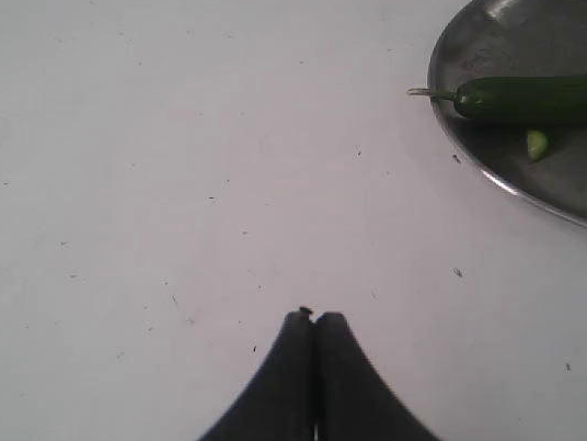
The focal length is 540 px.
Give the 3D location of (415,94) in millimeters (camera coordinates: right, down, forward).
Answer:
(77, -79, 337)

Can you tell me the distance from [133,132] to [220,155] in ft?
0.239

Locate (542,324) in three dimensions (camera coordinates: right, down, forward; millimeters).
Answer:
(102, 42, 221)

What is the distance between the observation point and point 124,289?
274 millimetres

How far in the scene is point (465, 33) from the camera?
13.94 inches

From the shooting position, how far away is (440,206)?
0.273 m

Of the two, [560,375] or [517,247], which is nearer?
[560,375]

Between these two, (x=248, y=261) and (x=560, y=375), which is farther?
(x=248, y=261)

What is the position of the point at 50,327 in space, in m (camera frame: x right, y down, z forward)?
(-0.116, 0.051, 0.266)

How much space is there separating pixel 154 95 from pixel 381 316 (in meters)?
0.244

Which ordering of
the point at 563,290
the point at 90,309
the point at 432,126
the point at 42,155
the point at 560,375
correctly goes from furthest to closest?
the point at 42,155 → the point at 432,126 → the point at 90,309 → the point at 563,290 → the point at 560,375

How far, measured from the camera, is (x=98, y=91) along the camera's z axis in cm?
40.7

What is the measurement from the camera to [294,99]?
1.173 feet

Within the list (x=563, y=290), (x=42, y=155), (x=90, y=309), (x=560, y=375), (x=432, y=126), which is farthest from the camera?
(x=42, y=155)

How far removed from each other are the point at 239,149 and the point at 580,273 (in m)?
0.198

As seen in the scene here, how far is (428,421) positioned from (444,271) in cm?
7.0

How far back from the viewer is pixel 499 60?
341 millimetres

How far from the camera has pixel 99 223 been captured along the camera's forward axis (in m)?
0.310

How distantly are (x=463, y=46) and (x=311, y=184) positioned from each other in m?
0.147

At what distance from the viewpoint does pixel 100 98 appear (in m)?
0.400

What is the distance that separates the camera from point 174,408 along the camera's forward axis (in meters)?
0.226

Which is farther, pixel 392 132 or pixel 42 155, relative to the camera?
pixel 42 155
